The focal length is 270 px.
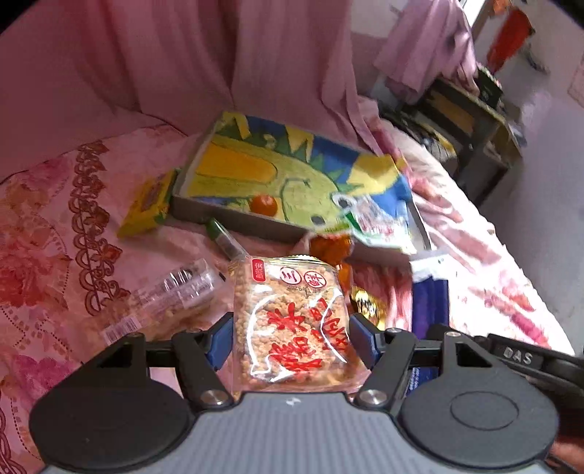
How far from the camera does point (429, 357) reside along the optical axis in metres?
0.09

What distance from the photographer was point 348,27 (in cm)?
40.0

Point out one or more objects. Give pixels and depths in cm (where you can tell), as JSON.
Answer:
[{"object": "floral bedspread", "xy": [55, 226]}, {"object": "cartoon-printed tray", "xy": [234, 215], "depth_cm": 27.6}, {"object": "rice-cracker packet", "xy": [292, 321], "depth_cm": 13.3}]

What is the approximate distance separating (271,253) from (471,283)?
371 mm

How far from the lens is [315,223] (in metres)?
0.35

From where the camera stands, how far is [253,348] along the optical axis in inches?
4.80

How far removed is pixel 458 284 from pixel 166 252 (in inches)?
17.36

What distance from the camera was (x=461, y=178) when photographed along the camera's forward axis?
169.7 centimetres

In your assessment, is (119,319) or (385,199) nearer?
(119,319)

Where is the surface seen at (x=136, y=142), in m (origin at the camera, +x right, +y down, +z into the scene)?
(-0.233, -0.164, 0.328)

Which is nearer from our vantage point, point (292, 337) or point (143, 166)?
point (292, 337)

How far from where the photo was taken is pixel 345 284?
279 mm

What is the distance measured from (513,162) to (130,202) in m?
2.08

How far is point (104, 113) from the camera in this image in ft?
1.08

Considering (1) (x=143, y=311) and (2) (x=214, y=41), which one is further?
(2) (x=214, y=41)

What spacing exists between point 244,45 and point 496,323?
697mm

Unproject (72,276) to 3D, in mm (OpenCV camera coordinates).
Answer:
(-202, 22, 186)

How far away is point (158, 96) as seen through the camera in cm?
38.1
